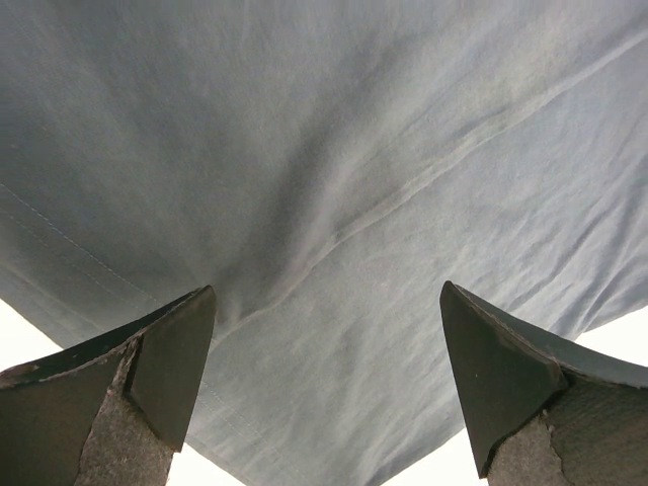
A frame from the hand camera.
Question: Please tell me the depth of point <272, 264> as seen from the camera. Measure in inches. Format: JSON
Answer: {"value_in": 6.9}

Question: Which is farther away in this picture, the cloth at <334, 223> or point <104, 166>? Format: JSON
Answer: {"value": "cloth at <334, 223>"}

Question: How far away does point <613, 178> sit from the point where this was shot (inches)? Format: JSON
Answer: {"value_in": 9.6}

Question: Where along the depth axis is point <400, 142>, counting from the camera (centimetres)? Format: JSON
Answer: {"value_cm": 17.5}

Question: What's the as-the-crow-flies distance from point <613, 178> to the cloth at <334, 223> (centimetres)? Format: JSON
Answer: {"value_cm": 18.7}

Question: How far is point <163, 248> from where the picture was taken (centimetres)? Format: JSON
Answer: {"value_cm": 15.4}

